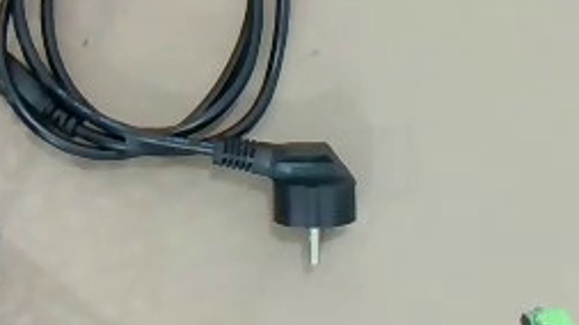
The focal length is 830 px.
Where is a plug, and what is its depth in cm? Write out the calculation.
Pixel: (312, 200)
Endpoints: (272, 201), (328, 147)
Size in pixels = √((328 - 272)² + (201 - 147)²) = 78 px
Real size ≈ 3.5 cm
Depth = focal length × real size / size in pixels = 830 × 3.5 / 78 = 37.2 cm
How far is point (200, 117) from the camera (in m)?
0.39
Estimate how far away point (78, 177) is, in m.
0.39
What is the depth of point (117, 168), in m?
0.39
